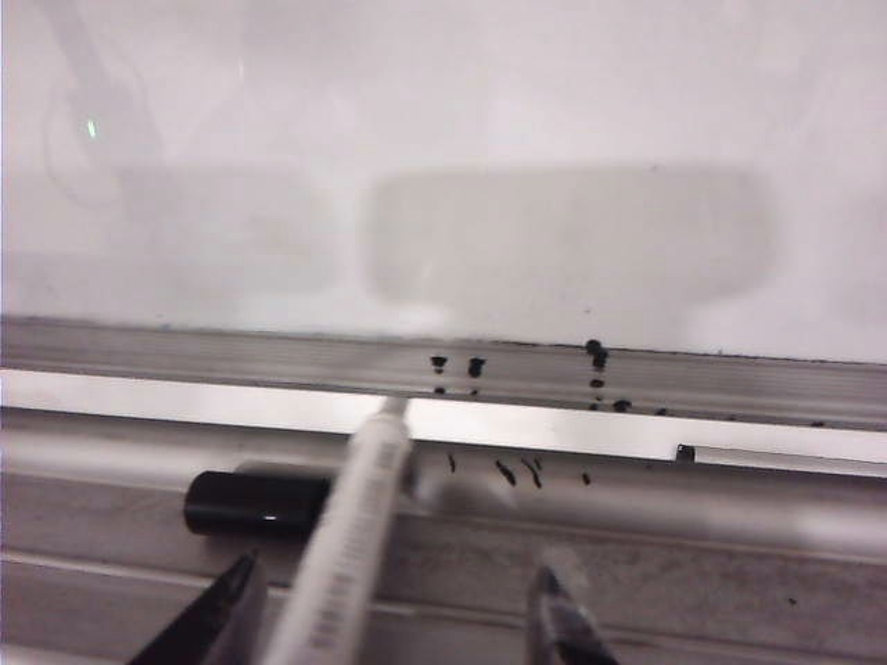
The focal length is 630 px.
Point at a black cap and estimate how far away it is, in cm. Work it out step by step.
Pixel: (257, 502)
Endpoints: (254, 536), (259, 471)
Apparent size = √((259 - 254)² + (536 - 471)²) = 65 px
True size ≈ 1.5 cm
Distance from the camera = focal length × true size / apparent size = 630 × 1.5 / 65 = 14.5 cm
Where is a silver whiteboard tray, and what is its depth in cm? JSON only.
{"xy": [776, 504], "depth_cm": 14.5}
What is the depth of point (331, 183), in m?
0.129
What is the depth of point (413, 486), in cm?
15.8
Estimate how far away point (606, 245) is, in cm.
12.8
